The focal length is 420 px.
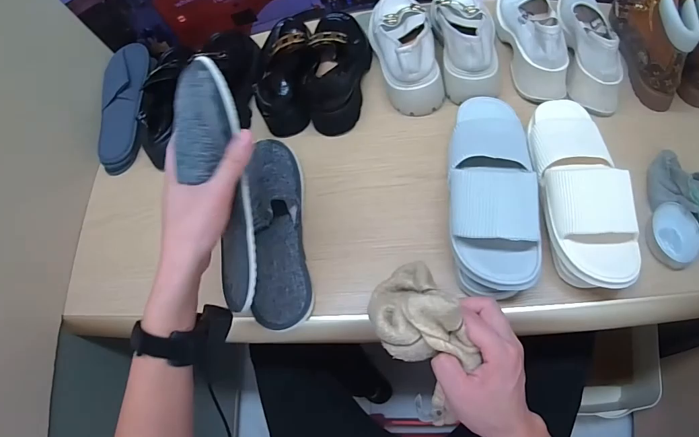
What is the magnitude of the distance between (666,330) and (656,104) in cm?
53.5

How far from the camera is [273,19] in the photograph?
71.5cm

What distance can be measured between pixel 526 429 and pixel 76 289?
2.271ft

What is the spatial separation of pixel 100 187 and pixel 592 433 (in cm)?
132.0

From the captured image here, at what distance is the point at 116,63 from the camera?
69.5 centimetres

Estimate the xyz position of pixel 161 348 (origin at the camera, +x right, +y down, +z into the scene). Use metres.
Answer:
(-0.168, 0.114, 0.330)

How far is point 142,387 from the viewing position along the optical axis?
0.325m

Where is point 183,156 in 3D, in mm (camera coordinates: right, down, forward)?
(-148, -59, 353)

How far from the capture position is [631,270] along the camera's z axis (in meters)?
0.381

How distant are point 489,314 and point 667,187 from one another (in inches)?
12.80

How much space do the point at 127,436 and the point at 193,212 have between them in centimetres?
23.1

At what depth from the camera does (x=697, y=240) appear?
0.395m

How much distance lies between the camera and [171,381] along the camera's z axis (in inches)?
13.34

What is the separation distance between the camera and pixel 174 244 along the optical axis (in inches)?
13.47

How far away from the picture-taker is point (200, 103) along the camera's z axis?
0.345 m

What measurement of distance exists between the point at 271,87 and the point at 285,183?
145 mm

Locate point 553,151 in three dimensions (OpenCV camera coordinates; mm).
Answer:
(248, -86, 458)

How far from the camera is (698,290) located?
399mm
